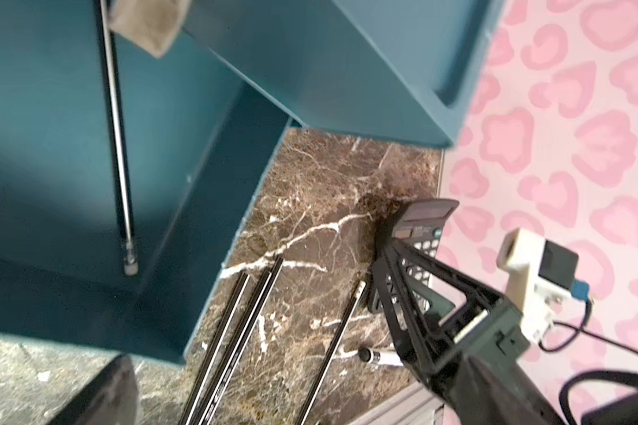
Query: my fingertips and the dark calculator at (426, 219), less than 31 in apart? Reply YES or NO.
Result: YES
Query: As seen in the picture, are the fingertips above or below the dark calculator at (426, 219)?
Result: below
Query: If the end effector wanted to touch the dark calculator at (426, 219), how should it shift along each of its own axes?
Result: 6.4 in right, then 7.7 in down, then 13.3 in forward
